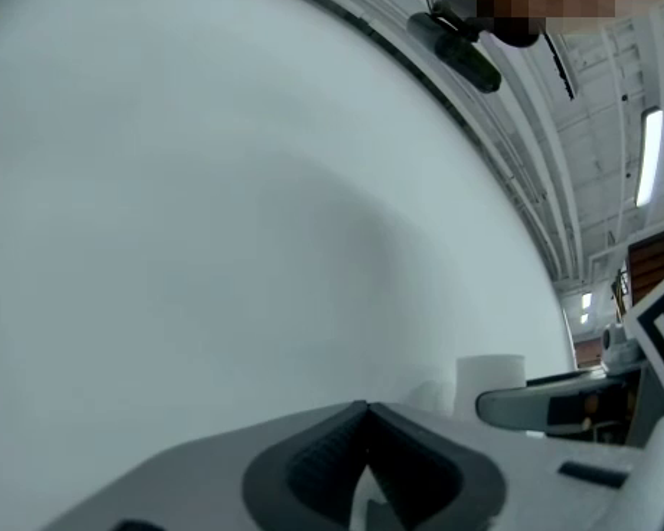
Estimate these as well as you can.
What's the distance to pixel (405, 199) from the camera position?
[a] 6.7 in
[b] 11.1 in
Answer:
[b] 11.1 in
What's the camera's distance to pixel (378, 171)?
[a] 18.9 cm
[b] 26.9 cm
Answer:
[b] 26.9 cm
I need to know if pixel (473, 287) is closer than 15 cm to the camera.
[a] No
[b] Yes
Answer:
[a] No
